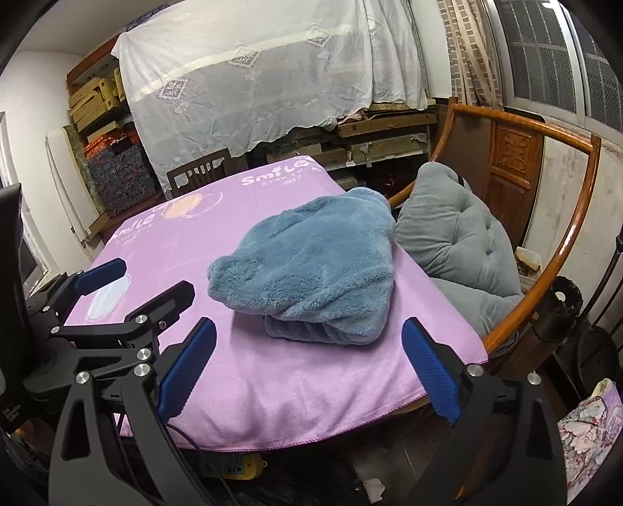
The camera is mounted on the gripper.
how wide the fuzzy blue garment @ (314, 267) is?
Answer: Approx. 7.4 inches
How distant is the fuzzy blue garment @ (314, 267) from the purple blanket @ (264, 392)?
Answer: Approx. 5.4 inches
